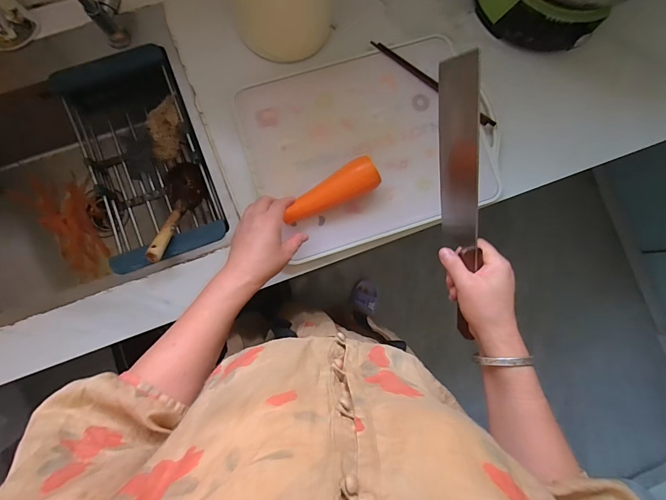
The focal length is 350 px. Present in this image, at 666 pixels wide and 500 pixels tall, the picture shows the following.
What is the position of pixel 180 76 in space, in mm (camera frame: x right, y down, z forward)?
(-268, -305, 615)

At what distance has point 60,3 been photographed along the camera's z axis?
0.63 meters

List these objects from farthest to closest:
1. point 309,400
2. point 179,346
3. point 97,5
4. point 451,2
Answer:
point 451,2, point 97,5, point 179,346, point 309,400

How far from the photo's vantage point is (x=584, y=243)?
142.6 centimetres

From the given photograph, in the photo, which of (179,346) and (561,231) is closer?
(179,346)

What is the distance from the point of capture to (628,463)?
1407 mm

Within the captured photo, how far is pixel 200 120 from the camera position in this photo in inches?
24.00

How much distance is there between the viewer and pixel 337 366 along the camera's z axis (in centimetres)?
32.1

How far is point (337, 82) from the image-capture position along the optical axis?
24.15 inches

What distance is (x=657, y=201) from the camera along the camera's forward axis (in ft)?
4.24

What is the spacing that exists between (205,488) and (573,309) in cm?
162.6

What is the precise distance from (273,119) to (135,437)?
0.49 m

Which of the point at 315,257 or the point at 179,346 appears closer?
the point at 179,346

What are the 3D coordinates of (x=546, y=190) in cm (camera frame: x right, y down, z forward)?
(83.3, -23.3, 136.3)

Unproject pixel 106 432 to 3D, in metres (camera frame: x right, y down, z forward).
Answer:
(-0.192, 0.155, 0.297)

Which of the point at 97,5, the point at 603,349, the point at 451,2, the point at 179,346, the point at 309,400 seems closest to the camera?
the point at 309,400

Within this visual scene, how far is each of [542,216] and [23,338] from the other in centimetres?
160.1

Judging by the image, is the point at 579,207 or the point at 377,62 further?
the point at 579,207

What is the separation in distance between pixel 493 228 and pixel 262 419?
1.40m

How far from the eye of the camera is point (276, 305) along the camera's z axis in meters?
1.31

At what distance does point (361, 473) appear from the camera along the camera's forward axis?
21.2 centimetres

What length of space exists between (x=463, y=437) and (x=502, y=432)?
0.16m

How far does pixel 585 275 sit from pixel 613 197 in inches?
13.00
